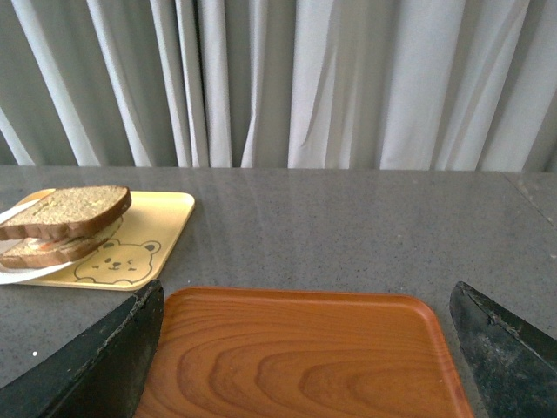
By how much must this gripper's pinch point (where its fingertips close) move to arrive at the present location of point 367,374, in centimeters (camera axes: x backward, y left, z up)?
(-22.8, -7.7, -13.1)

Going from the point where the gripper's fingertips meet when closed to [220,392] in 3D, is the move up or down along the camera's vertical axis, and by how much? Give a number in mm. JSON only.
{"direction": "down", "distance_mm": 141}

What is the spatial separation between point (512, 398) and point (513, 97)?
670 millimetres

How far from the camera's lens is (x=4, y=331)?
0.383 meters

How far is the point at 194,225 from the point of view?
54.3 cm

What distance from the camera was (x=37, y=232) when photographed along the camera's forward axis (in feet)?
1.428

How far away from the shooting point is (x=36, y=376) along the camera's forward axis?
0.063 meters

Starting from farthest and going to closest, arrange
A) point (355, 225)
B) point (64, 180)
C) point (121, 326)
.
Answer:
1. point (64, 180)
2. point (355, 225)
3. point (121, 326)

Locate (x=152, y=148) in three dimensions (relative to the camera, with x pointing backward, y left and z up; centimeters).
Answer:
(-72.2, 26.3, 13.6)

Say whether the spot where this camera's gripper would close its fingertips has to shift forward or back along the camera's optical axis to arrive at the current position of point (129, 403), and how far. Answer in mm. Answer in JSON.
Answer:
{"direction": "back", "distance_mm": 19}

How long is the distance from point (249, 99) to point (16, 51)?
43.7 cm

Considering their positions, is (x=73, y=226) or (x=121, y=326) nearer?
(x=121, y=326)

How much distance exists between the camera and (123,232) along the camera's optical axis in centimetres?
52.5

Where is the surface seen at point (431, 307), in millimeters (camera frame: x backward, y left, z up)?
(-397, -176, -109)

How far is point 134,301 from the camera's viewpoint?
0.085 metres

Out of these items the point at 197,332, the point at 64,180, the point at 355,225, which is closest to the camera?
the point at 197,332

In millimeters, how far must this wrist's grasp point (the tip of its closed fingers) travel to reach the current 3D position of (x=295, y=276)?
350

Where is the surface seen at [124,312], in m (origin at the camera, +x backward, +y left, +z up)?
(-0.081, 0.037, -0.023)

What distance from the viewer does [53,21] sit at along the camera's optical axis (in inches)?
23.28

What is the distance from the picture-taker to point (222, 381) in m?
0.324

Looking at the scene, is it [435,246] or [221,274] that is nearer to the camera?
[221,274]

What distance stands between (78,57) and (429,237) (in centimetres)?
69.0

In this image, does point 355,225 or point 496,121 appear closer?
point 355,225

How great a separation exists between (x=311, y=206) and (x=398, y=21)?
12.87 inches

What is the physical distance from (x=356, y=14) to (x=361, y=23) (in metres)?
0.017

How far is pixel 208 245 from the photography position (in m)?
0.501

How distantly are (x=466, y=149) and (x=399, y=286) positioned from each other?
359mm
